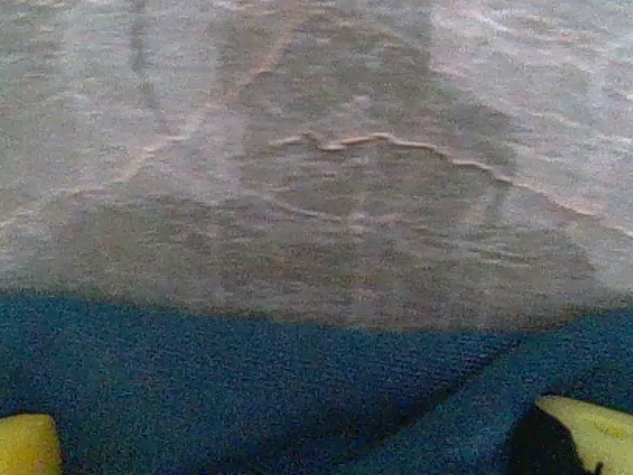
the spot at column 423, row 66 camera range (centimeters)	8.2
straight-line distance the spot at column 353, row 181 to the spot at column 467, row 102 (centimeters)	1.9
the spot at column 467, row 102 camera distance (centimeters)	8.3
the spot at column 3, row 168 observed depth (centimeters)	8.6
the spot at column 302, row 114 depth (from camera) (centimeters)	8.4
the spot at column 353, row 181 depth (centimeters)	8.6
